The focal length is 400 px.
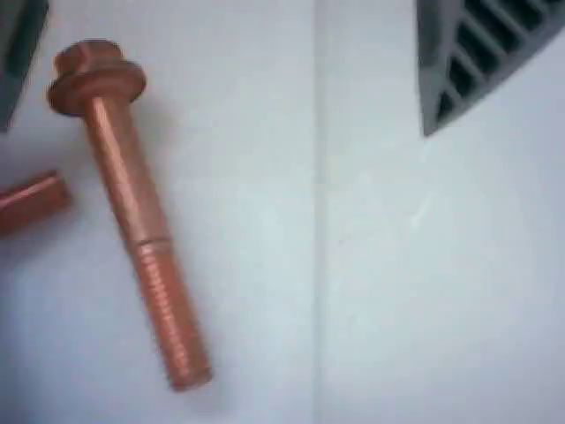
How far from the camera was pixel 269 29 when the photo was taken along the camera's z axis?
168 mm

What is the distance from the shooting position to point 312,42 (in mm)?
169

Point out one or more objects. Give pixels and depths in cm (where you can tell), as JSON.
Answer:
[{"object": "copper bolt", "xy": [124, 203]}, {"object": "white sheet", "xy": [424, 265], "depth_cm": 19.5}]

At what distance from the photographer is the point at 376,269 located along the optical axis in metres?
0.20

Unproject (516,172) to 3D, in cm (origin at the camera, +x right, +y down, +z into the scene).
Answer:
(10.7, -1.8, 18.3)

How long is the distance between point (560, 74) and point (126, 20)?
0.611 feet

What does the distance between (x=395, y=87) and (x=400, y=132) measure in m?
0.02

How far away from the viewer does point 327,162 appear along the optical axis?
18.2 cm

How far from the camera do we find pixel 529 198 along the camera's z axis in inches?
7.34

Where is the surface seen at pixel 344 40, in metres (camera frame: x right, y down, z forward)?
(0.026, -0.073, 0.169)

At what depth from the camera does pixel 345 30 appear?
16.8 centimetres

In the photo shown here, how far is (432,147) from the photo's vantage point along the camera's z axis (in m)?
0.18

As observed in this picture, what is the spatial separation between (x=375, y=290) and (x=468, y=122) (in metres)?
0.09

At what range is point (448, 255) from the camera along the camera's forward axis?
0.636ft

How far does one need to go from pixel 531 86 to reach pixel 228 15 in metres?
0.13
